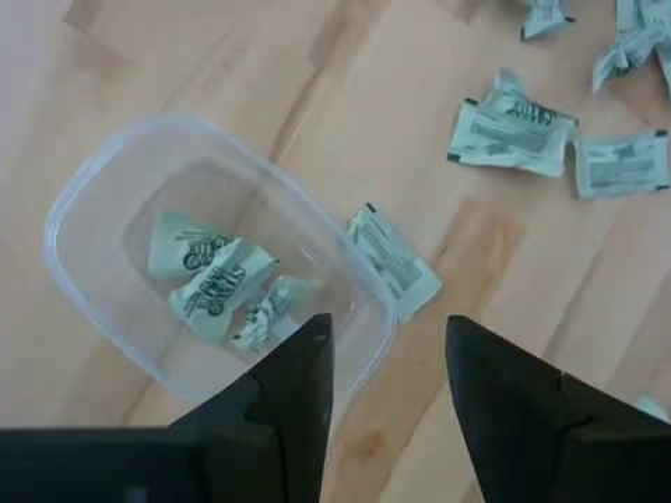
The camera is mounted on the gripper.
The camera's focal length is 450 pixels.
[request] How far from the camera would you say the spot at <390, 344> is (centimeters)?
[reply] 24.6 cm.
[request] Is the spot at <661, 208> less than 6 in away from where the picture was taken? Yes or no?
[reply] No.
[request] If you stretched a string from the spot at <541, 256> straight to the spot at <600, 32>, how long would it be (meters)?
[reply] 0.131 m.
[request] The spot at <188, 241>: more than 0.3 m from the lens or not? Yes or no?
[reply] No.
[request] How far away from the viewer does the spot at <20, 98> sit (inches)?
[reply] 8.7 in.
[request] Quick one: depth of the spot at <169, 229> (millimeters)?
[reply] 223 mm.
